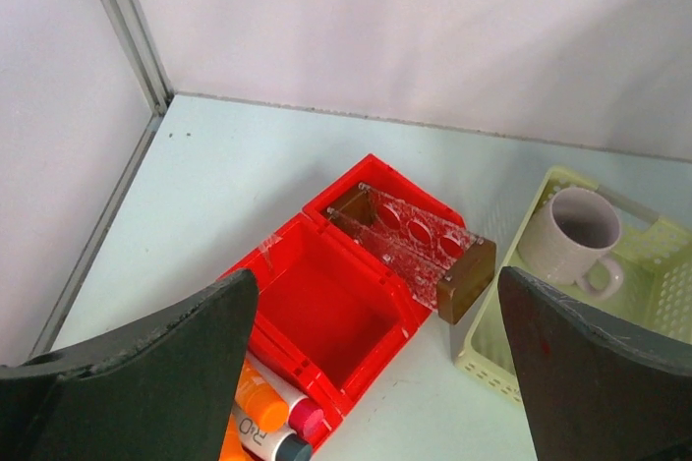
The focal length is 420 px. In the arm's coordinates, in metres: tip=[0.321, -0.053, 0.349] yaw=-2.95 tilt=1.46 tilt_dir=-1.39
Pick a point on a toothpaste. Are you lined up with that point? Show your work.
Toothpaste: at (260, 407)
Spot straight below the gripper: (346, 429)
Error right in the picture ≈ -0.074 m
Error up in the picture ≈ 0.002 m
Picture right, in the arm's axes = (cos(yaw), sin(yaw)) = (cos(-2.95), sin(-2.95)) = (-0.982, -0.190)
Picture up, in the arm's axes = (-sin(yaw), cos(yaw)) = (0.190, -0.982)
Move = error right × picture right + error up × picture up = -0.074 × (-0.982, -0.190) + 0.002 × (0.190, -0.982) = (0.073, 0.012) m
Target = tip + move = (0.321, -0.053) + (0.073, 0.012) = (0.394, -0.041) m
Length of the move = √(0.073² + 0.012²) = 0.074 m
Lined up (within 0.02 m)? 0.074 ≥ 0.02, so no
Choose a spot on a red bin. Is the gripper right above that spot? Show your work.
Red bin: at (334, 304)
Spot straight below the gripper: (346, 429)
Error right in the picture ≈ -0.020 m
Error up in the picture ≈ 0.133 m
Picture right, in the arm's axes = (cos(yaw), sin(yaw)) = (cos(-2.95), sin(-2.95)) = (-0.982, -0.190)
Picture up, in the arm's axes = (-sin(yaw), cos(yaw)) = (0.190, -0.982)
Move = error right × picture right + error up × picture up = -0.020 × (-0.982, -0.190) + 0.133 × (0.190, -0.982) = (0.045, -0.127) m
Target = tip + move = (0.321, -0.053) + (0.045, -0.127) = (0.366, -0.180) m
Length of the move = √(0.045² + (-0.127)²) = 0.135 m
Lined up (within 0.02 m)? 0.135 ≥ 0.02, so no
